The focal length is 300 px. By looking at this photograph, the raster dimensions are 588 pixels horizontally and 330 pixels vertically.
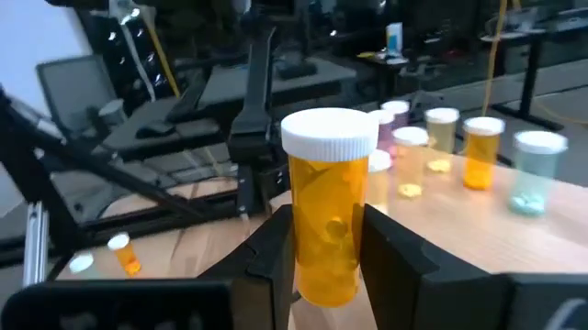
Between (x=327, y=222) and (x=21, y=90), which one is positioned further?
(x=21, y=90)

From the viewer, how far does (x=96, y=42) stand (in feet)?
9.405

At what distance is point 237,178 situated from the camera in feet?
2.092

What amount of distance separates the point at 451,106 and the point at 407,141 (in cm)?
336.5

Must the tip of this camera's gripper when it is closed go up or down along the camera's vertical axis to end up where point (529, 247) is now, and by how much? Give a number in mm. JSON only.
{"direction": "down", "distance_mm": 38}

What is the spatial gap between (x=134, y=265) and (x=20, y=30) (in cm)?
288.3

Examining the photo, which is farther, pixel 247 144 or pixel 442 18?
pixel 442 18

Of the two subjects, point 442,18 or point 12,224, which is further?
point 442,18

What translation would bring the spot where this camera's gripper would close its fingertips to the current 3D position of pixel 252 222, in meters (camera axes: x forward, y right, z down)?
(0.415, -0.094, 0.083)

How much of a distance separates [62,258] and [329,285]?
0.603 metres

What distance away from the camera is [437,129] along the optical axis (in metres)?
0.283

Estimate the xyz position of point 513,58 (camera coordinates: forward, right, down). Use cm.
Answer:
(336.9, 243.5, -121.9)

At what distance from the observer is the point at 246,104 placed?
507 mm

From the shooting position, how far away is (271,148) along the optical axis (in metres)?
0.500

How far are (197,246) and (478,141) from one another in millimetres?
425

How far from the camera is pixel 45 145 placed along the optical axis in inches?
17.23

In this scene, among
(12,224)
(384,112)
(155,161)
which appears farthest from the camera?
(155,161)

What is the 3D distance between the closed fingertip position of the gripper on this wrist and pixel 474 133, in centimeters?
19.7

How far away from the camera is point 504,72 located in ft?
11.321

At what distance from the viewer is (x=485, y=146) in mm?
247

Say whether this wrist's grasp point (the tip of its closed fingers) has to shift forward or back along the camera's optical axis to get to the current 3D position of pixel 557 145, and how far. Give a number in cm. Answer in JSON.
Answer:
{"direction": "forward", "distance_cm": 9.2}

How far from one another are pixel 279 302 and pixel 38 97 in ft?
10.005

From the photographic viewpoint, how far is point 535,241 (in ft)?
0.670

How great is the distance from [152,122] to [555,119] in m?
3.141

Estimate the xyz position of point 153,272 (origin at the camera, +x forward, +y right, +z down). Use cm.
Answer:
(44.5, -22.0, 16.3)

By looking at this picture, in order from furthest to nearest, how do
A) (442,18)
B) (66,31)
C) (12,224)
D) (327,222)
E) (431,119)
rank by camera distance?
(66,31) > (442,18) > (12,224) > (431,119) > (327,222)

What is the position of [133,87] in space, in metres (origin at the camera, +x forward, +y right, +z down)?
(2.916, -1.641, -0.762)
